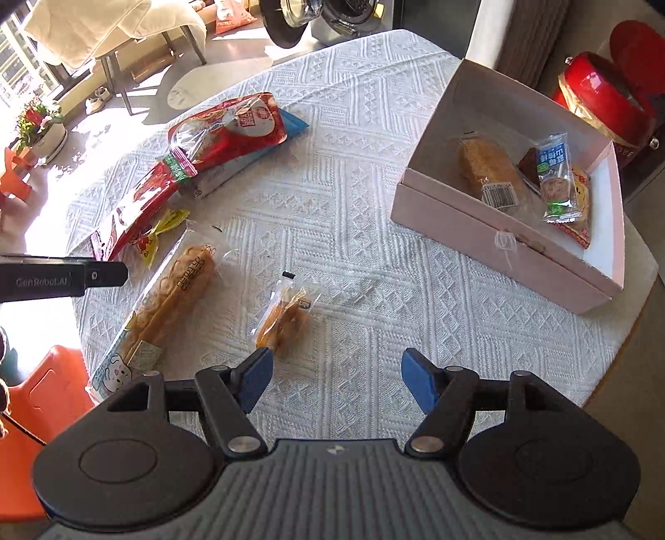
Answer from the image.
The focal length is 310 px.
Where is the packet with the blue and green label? It is inside the open box, next to other wrapped snacks.
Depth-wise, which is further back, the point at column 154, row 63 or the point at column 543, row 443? The point at column 154, row 63.
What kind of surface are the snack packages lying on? A table with a patterned white cloth
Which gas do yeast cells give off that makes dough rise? Carbon dioxide
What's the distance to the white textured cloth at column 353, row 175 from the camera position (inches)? 11 inches.
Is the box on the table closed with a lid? No, it's open.
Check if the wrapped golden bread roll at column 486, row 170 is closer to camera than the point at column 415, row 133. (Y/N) Y.
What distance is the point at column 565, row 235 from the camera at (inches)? 10 inches.
